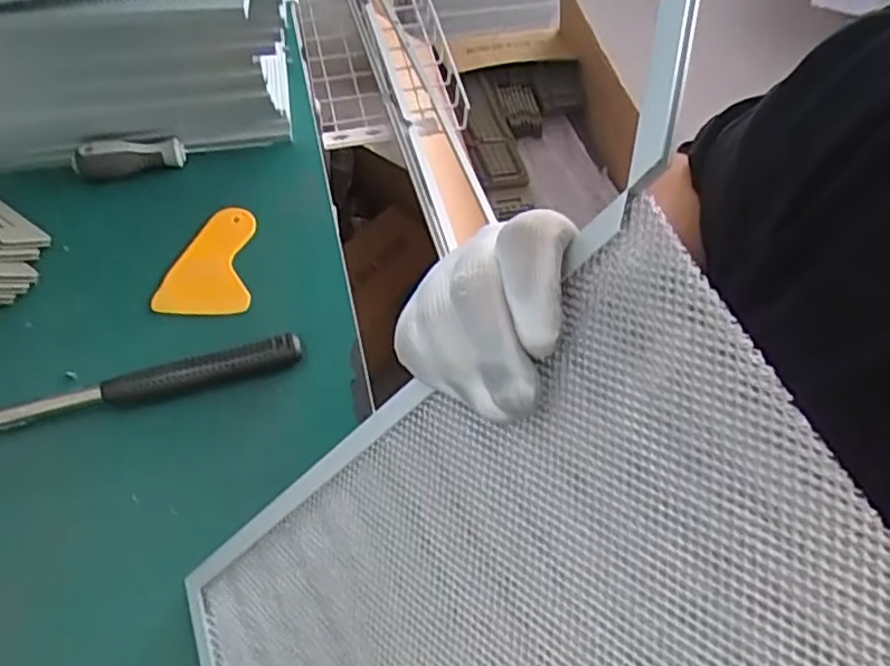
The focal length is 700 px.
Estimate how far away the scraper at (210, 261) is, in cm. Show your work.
Opposite edges: (222, 208), (222, 316)
True span ~ 8.4 cm
Apparent span = 316 - 208 = 108 px
Depth = focal length * true span / apparent span = 700 * 8.4 / 108 = 54.4 cm
